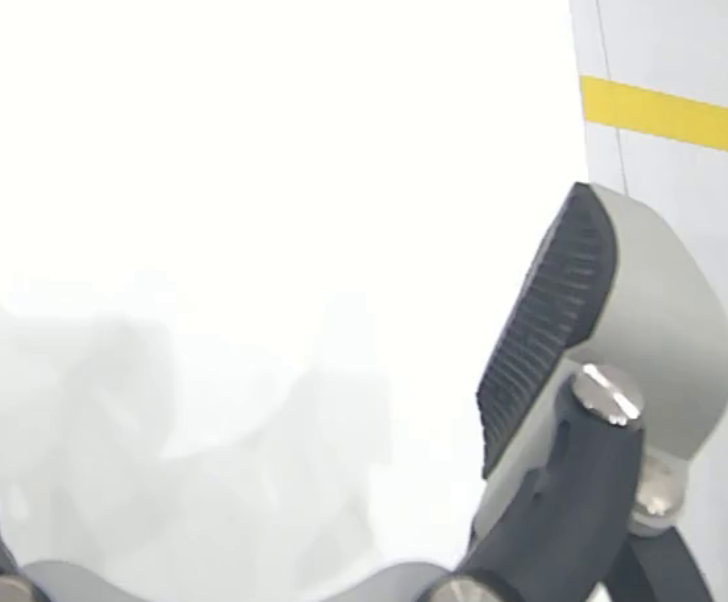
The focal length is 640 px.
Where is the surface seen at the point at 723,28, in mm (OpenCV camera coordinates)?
(715, -524, 1269)

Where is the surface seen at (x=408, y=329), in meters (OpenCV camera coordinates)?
(0.013, 0.011, 0.224)

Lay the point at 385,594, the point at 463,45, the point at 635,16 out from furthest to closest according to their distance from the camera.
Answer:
the point at 635,16 > the point at 463,45 > the point at 385,594

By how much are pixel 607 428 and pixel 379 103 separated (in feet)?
0.608

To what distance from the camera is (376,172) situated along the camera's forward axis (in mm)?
235

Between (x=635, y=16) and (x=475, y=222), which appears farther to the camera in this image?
(x=635, y=16)

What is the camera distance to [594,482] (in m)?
0.077

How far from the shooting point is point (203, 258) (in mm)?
210

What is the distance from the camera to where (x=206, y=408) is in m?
0.200

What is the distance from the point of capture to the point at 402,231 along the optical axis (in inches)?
9.13

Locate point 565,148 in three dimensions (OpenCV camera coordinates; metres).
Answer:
(0.080, -0.058, 0.261)

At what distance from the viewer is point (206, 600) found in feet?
0.624

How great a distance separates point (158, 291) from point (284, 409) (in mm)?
54

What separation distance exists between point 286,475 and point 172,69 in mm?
144

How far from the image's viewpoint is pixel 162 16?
227 mm

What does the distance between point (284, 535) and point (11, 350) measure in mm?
96

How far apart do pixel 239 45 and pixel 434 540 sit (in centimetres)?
17.9

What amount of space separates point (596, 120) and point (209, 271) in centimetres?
104.9

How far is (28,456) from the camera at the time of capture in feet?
0.602

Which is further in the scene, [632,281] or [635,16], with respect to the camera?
[635,16]

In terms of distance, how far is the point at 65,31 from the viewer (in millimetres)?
214

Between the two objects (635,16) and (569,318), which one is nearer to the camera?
(569,318)

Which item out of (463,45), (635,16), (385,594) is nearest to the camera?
(385,594)
